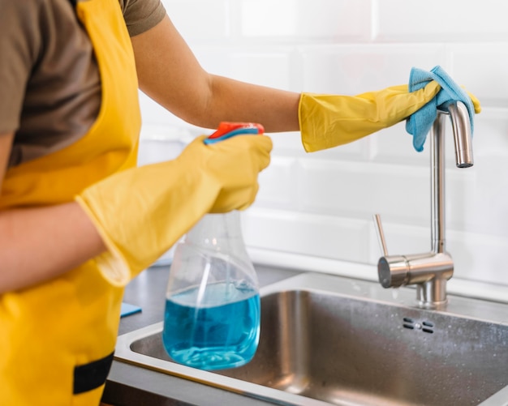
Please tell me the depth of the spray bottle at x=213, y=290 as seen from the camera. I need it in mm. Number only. 1402
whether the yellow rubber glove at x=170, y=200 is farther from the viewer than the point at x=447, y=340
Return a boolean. false
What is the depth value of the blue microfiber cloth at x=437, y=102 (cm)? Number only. 156.5
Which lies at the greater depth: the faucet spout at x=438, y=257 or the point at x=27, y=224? faucet spout at x=438, y=257
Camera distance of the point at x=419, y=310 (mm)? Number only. 1661
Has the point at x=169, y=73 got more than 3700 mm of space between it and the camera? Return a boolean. false
